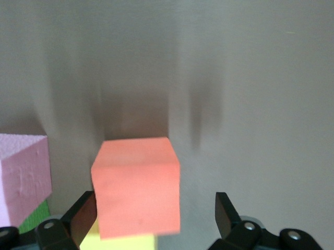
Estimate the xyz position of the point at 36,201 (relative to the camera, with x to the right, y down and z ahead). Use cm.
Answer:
(-12.3, 7.0, 18.7)

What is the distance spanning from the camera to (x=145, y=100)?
191 mm

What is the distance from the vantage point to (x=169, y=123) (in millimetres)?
197

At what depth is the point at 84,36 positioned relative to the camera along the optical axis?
0.176m

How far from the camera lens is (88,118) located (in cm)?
19.4

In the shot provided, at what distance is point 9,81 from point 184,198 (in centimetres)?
20.5

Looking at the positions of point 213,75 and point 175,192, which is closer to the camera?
point 175,192

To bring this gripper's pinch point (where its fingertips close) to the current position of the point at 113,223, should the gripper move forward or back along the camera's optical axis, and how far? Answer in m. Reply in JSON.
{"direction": "back", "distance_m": 0.021}

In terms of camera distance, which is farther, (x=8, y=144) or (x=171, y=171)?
(x=8, y=144)

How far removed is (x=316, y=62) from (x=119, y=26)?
18.2cm

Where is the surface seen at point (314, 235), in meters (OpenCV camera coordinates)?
(0.169, 0.125, 0.232)

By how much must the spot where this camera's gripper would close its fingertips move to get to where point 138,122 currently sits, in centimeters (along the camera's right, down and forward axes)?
(-1.9, -6.7, 3.2)

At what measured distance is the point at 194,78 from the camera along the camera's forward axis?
0.613 feet

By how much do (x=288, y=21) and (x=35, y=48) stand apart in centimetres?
22.5

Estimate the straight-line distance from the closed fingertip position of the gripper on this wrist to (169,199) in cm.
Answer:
2.5

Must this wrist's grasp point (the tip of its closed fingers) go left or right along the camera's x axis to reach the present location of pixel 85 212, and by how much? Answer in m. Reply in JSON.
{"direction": "left", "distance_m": 0.044}

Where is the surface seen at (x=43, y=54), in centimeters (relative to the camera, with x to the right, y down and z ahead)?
(-11.2, -6.5, 17.9)

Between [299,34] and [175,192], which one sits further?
[299,34]

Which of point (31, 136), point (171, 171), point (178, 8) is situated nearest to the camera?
point (171, 171)

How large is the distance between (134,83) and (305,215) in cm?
23.6

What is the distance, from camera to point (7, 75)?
0.599ft

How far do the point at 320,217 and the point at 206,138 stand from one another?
6.41 inches

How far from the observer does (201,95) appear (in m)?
0.191

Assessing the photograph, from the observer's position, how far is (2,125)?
0.638 feet

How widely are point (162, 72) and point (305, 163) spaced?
176 mm

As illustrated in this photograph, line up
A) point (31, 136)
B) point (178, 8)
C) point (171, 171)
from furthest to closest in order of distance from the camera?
point (31, 136), point (178, 8), point (171, 171)

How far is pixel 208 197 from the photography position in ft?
0.715
